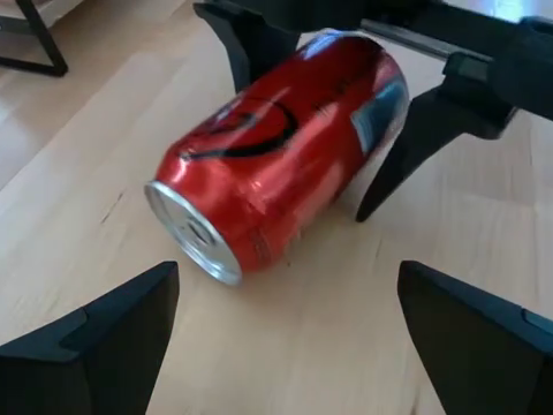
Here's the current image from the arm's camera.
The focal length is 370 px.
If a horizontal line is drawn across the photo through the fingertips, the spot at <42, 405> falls below it.
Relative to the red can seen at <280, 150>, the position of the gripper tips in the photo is lower.
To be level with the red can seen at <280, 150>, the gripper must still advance 3.6 cm.
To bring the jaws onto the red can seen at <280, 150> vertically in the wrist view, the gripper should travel 3.0 cm up.
